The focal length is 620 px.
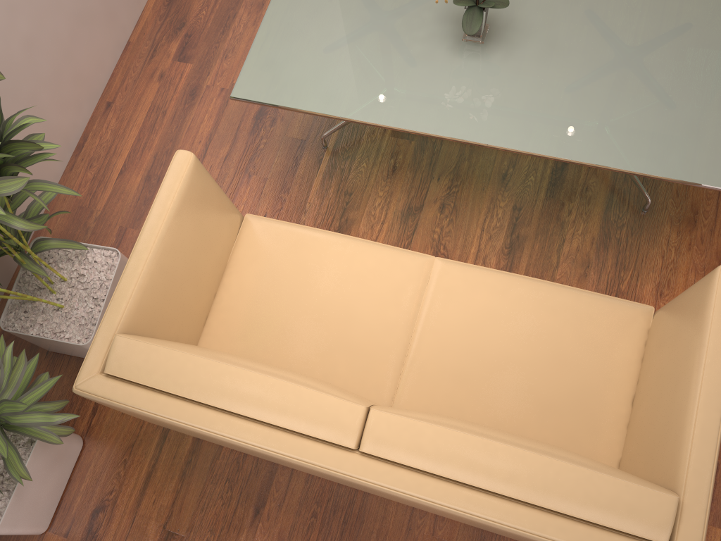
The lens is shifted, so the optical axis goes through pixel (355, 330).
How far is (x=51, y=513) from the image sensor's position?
254cm

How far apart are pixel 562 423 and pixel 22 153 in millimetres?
1942

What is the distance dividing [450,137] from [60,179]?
2.00 meters

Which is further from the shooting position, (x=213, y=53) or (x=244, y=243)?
(x=213, y=53)

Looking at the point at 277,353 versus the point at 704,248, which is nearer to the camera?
the point at 277,353

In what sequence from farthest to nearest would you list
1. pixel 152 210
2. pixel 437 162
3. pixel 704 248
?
pixel 437 162 → pixel 704 248 → pixel 152 210

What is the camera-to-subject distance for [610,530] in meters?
1.55

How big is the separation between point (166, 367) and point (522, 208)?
5.54 ft

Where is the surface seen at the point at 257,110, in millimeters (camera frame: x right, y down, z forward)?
(-484, -1080, 3054)

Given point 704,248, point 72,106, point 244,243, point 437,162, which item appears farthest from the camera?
point 72,106

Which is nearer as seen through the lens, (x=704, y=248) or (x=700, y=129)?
(x=700, y=129)

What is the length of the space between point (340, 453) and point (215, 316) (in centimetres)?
87

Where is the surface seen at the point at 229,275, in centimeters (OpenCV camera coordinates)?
(-47, -21, 234)

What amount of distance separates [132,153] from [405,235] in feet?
4.73

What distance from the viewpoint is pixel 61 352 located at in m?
2.75

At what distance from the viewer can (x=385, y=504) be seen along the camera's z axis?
94.6 inches

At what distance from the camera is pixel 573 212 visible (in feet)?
8.76

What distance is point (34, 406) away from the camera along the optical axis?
229 cm

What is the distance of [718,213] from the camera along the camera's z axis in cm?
258

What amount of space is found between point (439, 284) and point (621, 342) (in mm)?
636

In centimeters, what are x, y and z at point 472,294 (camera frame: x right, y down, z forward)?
(41, -13, 217)

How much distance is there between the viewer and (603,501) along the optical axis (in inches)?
60.4

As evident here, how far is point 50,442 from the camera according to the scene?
2.27 metres
